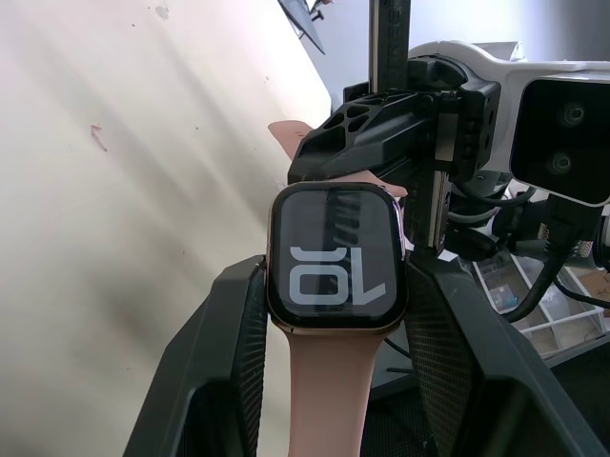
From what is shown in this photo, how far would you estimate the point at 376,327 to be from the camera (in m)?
0.085

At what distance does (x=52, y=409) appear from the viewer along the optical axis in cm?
9.9

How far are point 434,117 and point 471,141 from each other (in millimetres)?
17

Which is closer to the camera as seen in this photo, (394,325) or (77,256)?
(394,325)

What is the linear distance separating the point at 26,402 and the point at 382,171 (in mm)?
117

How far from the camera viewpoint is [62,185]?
0.125 m

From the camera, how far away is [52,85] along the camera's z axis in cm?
13.7

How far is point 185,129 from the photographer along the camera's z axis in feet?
0.663

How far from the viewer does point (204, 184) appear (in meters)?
0.197

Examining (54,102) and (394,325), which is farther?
(54,102)

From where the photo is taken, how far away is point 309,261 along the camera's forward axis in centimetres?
9.1

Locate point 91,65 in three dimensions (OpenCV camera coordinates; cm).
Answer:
(-9.1, -7.0, 16.0)

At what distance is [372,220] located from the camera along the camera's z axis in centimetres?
9.5

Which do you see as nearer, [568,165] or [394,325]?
[394,325]

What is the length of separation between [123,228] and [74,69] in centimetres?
6.9

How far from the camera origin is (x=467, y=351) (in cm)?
6.1

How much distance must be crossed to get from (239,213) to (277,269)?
5.14 inches

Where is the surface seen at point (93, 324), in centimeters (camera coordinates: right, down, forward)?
(-6.6, 3.0, 11.7)

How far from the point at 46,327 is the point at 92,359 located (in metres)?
0.016

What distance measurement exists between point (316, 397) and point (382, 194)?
0.176ft

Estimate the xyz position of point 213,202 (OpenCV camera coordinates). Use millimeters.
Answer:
(-47, -14, 197)
